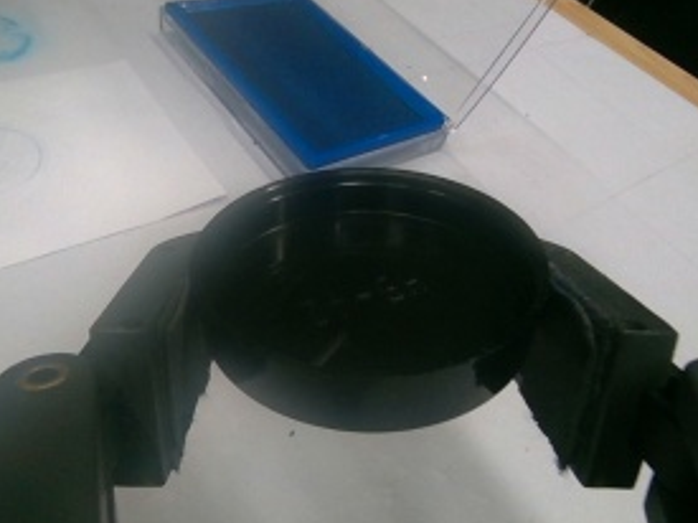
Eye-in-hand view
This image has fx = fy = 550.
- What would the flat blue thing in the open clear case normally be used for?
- It's normally used to ink rubber stamps.
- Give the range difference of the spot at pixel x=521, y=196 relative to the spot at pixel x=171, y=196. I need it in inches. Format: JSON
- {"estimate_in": 2.3}
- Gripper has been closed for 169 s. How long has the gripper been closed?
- 169 s
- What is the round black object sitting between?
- The two black gripper fingers.
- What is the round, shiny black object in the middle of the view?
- It looks like a round black plastic cap or lid with raised lettering on it.
